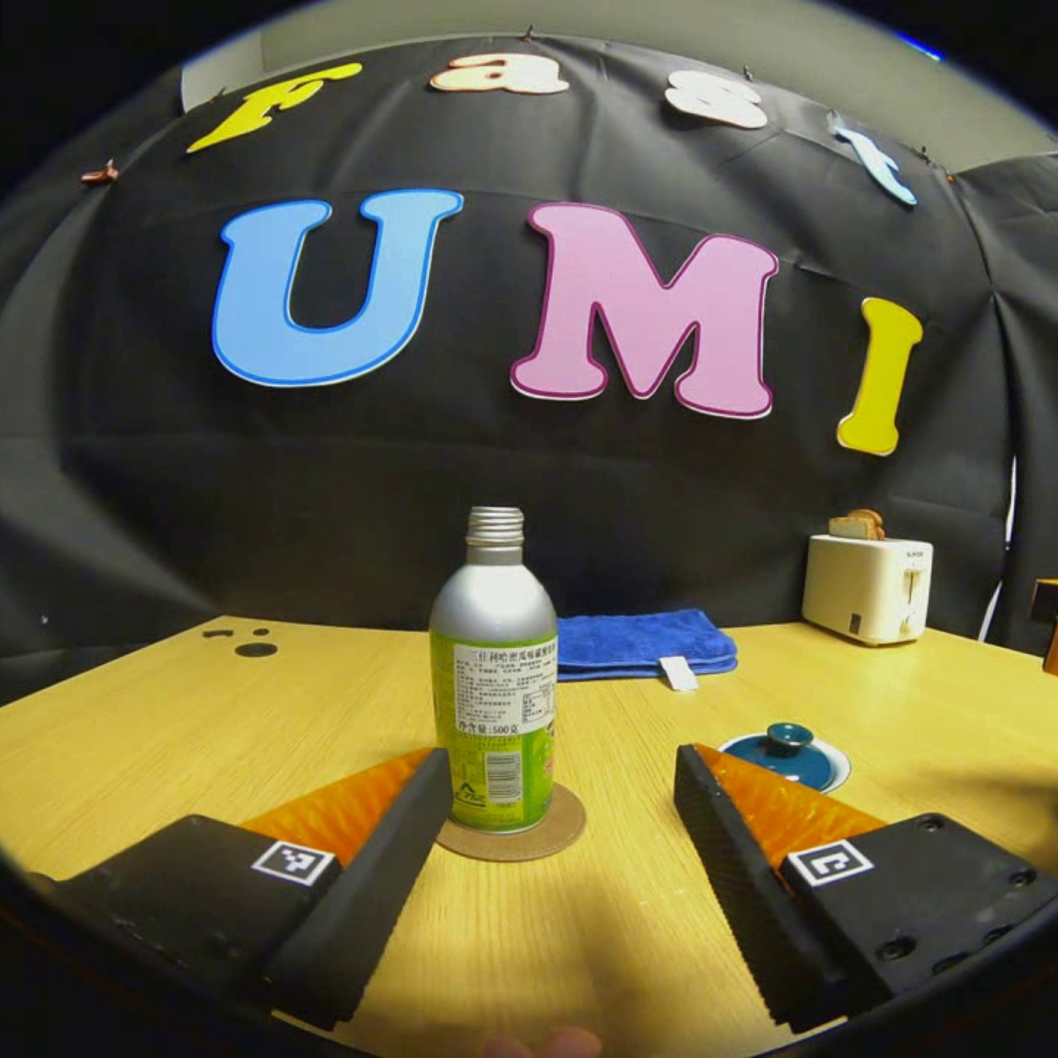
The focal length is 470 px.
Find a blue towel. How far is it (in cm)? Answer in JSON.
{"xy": [614, 648], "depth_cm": 52.5}
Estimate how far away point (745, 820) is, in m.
0.090
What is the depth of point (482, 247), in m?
0.519
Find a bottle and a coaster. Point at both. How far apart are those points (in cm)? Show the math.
Bottle: pixel (490, 619), depth ~ 21.2 cm
Coaster: pixel (556, 832), depth ~ 22.1 cm
Gap in the image plane ~ 15.2 cm
Depth gap = 22.1 - 21.2 = 0.9 cm
Straight-line distance = sqrt(gap in the image plane**2 + depth gap**2) = sqrt(15.2**2 + 0.9**2) = 15.2 cm
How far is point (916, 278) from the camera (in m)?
0.608
